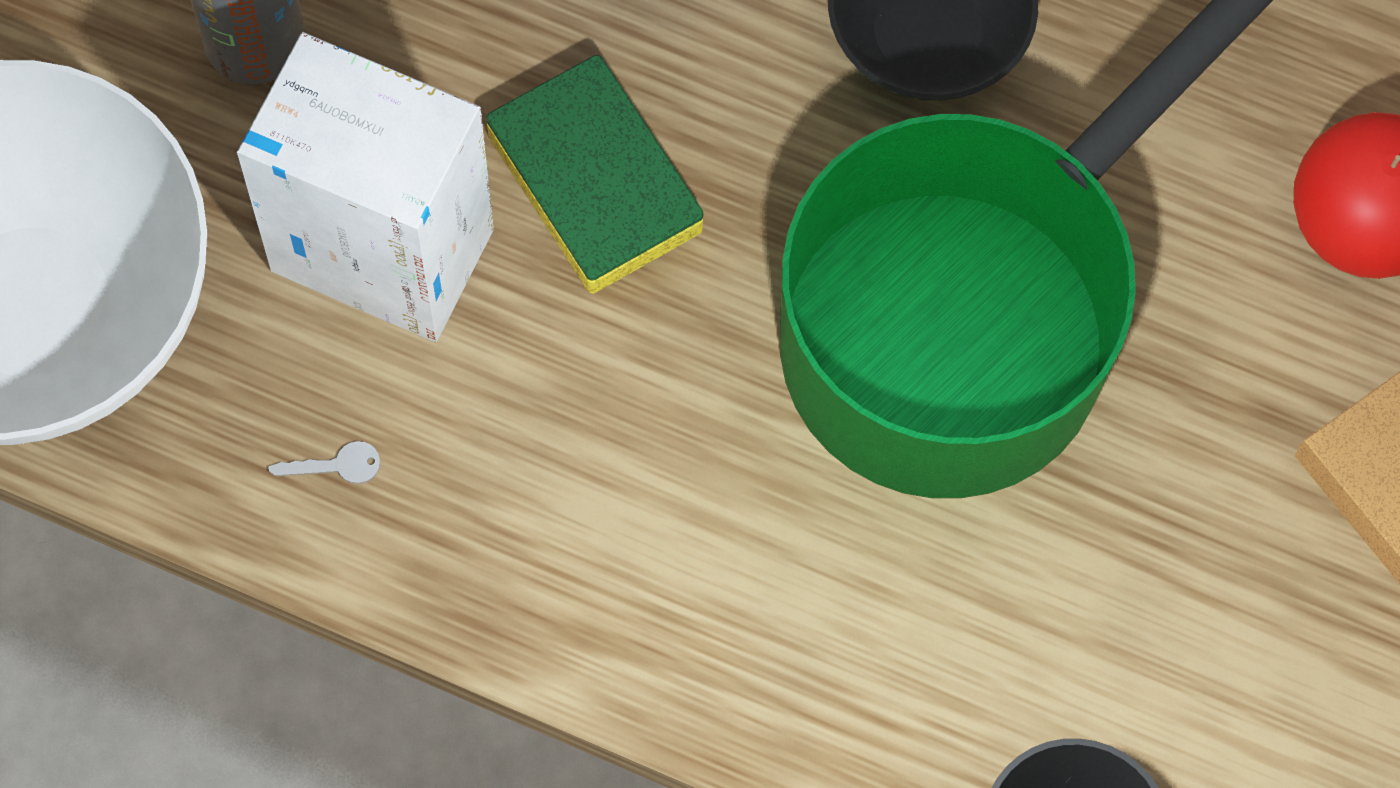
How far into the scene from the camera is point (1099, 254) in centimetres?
165.7

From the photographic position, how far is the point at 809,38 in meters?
1.75

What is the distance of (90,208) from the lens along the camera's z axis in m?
1.70

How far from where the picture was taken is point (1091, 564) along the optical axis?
1.66m

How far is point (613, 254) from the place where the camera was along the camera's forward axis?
1.68 meters

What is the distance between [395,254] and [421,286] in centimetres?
3.2

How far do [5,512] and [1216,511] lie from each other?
1.25 metres

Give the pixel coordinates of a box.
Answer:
[369, 186]

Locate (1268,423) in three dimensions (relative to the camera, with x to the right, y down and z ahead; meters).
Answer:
(0.286, 0.015, 1.682)

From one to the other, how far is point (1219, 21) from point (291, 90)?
0.45m

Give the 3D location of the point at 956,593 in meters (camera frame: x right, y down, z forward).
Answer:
(0.127, 0.099, 1.650)

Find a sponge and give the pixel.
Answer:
[595, 173]

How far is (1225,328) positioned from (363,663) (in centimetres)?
106.0

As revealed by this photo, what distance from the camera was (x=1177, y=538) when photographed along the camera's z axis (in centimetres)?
166.1

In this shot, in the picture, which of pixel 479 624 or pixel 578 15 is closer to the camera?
pixel 479 624

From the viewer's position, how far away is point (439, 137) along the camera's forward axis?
155.6 centimetres

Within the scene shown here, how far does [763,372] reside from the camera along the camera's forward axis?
1.69m

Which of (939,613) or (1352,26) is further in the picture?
(1352,26)
